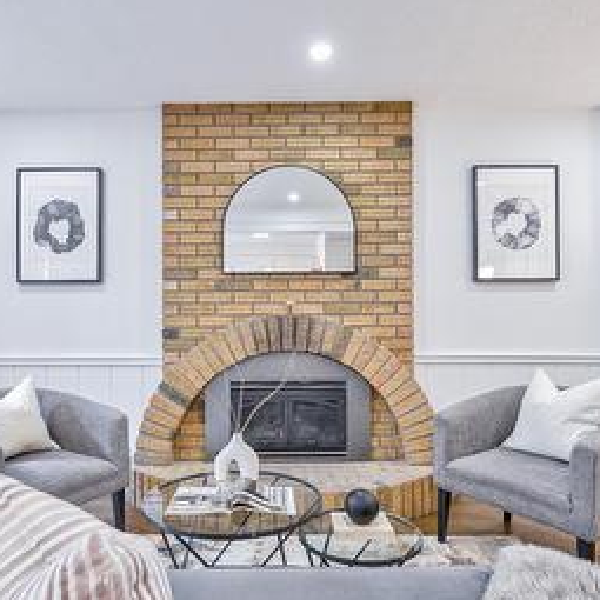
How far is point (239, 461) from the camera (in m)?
2.273
